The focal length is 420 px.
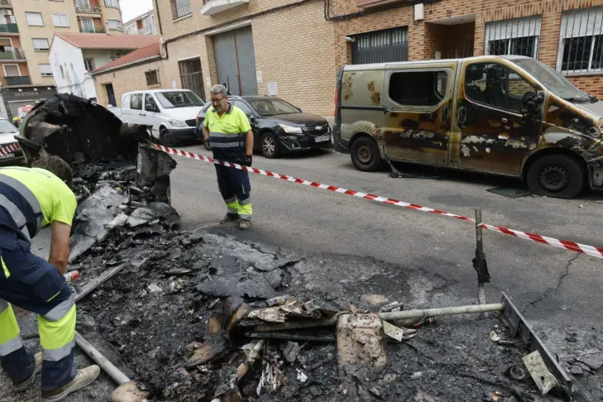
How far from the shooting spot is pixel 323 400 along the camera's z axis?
2.36 meters

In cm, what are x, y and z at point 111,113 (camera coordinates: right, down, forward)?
(-285, -130, 644)

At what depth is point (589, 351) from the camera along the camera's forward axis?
2747 millimetres

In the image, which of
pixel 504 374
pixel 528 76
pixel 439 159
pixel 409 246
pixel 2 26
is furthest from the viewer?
pixel 2 26

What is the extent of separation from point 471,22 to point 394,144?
639cm

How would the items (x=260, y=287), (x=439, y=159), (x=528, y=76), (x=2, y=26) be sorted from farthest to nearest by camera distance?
(x=2, y=26) > (x=439, y=159) > (x=528, y=76) > (x=260, y=287)

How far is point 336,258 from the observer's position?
4.45 meters

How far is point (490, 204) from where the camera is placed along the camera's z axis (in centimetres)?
606

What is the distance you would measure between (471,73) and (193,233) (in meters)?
4.92

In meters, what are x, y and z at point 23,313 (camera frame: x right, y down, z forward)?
(-2.39, 0.98, 3.65)

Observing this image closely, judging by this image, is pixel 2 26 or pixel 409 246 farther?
pixel 2 26

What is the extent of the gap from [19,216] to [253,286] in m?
1.81

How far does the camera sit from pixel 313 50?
48.0 feet

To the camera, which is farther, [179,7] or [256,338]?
[179,7]

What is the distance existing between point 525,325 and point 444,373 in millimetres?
640

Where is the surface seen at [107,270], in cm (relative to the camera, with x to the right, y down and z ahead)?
(-195, 71, 425)

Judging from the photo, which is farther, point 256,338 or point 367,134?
point 367,134

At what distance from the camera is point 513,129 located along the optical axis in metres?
6.35

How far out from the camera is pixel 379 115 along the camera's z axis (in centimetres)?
802

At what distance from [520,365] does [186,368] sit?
2.07 metres

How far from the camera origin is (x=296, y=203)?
6.69m

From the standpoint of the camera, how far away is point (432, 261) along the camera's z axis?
4.24 m

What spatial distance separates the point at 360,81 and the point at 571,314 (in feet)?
19.6
